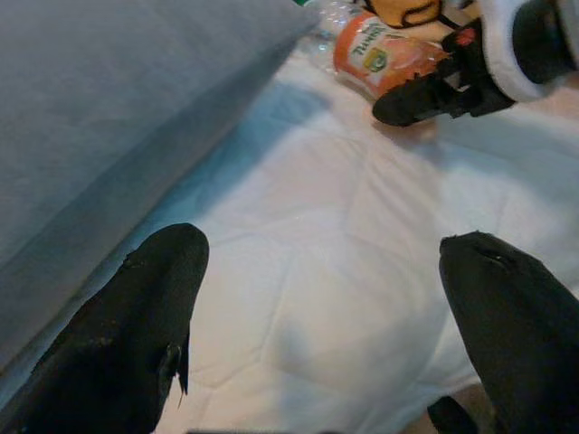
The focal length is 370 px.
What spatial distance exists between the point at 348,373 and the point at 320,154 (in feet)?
0.555

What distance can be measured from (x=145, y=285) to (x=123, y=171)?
0.475ft

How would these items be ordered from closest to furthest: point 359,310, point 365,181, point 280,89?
point 359,310 → point 365,181 → point 280,89

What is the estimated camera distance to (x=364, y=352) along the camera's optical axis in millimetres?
256

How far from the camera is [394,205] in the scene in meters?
0.284

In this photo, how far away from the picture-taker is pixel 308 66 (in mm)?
358

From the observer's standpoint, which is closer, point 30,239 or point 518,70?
point 30,239

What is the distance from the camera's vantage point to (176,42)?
203mm

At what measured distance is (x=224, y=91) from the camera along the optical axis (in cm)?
22.9

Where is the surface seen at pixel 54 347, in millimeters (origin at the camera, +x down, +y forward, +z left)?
(21, 60, 39)

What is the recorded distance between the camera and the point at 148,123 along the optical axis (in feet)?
0.641

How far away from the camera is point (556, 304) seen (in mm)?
67

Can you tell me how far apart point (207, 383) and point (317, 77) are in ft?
0.906

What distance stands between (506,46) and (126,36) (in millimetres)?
207

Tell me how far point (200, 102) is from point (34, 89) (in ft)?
0.266

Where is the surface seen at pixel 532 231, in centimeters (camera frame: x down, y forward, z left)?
(1.0, 28.7, -18.7)

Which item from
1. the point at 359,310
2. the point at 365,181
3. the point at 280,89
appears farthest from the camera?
the point at 280,89

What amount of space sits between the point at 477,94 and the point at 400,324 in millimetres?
161

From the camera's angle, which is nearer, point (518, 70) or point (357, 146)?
point (518, 70)

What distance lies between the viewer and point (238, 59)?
225 mm

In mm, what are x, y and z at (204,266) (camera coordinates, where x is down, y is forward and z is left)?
(13, 100, 24)

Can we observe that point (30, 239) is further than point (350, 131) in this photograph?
No

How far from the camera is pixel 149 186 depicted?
225 millimetres
